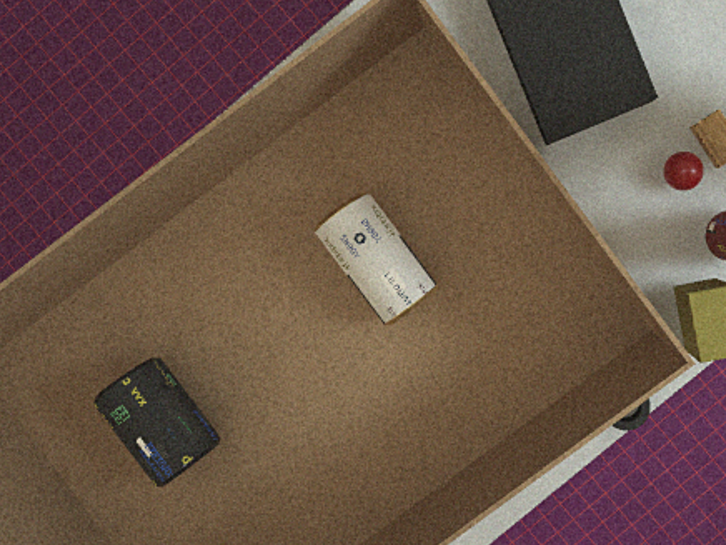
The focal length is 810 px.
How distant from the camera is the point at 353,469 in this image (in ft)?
2.85

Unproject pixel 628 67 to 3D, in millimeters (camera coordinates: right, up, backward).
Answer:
(257, 200, -749)

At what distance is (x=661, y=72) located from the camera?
781 millimetres

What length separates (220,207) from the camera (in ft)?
2.86

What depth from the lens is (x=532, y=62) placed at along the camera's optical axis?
0.77 m

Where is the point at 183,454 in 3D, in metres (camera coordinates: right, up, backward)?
(-0.168, -0.173, -0.825)

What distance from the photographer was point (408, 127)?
0.83 meters

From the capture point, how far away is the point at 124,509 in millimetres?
917

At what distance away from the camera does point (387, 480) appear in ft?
2.84

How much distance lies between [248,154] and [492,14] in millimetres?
285

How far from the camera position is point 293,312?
0.87 metres

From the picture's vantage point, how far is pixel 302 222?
0.86 m

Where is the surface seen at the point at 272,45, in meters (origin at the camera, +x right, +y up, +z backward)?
(-0.179, 0.457, -1.651)

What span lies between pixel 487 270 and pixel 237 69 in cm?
100.8
